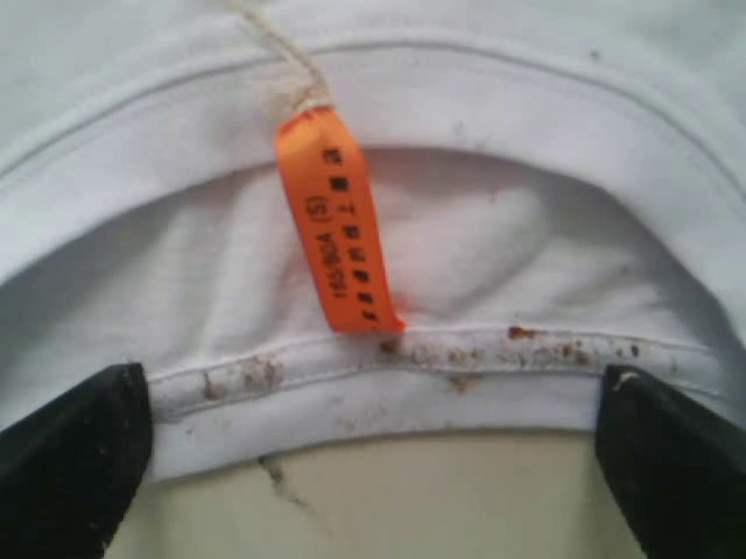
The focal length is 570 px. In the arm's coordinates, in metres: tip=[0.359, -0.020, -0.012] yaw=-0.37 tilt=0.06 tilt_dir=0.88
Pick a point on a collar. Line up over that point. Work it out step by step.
Collar: at (490, 111)
Where the gripper would land: (377, 392)
Error right in the picture ≈ 0.021 m
Error up in the picture ≈ 0.060 m
Picture right, in the arm's axes = (cos(yaw), sin(yaw)) = (cos(-0.37), sin(-0.37)) = (0.932, -0.362)
Picture up, in the arm's axes = (-sin(yaw), cos(yaw)) = (0.362, 0.932)
Move = error right × picture right + error up × picture up = 0.021 × (0.932, -0.362) + 0.060 × (0.362, 0.932) = (0.041, 0.048) m
Goal = tip + move = (0.359, -0.020) + (0.041, 0.048) = (0.400, 0.028) m
Length of the move = √(0.041² + 0.048²) = 0.063 m
Already lined up (within 0.02 m)? 0.063 ≥ 0.02, so no
